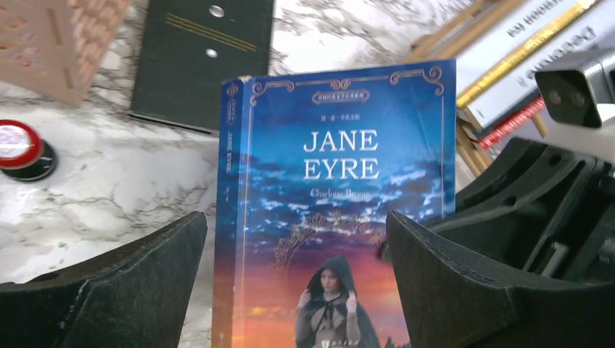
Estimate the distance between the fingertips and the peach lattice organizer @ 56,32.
19.2 cm
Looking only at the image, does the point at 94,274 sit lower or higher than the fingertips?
lower
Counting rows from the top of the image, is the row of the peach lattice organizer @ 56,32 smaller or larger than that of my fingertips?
smaller
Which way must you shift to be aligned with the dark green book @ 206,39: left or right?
left
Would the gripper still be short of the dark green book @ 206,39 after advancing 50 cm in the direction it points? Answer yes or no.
no
